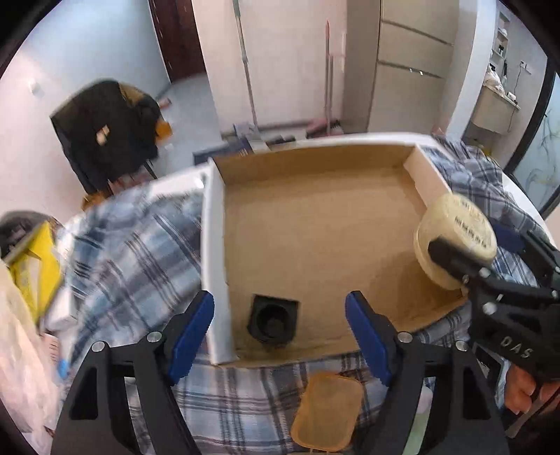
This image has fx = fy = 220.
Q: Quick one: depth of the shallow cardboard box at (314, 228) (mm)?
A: About 201 mm.
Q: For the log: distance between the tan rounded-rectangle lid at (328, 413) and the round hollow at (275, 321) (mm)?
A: About 78 mm.
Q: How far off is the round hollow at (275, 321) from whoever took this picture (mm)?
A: About 134 mm.
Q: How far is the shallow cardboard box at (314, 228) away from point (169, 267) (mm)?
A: About 141 mm.
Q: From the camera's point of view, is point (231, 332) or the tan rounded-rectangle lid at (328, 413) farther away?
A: Point (231, 332).
